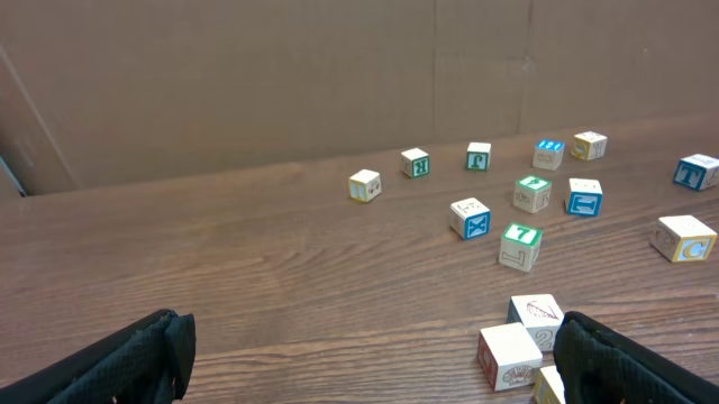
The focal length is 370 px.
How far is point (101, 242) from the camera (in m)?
0.463
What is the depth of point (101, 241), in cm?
46.6
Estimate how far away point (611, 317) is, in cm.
28.6
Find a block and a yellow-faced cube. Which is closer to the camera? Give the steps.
Block: at (682, 237), depth ~ 31.5 cm
Yellow-faced cube: at (365, 184), depth ~ 46.2 cm
Depths: 31.5 < 46.2
Answer: block
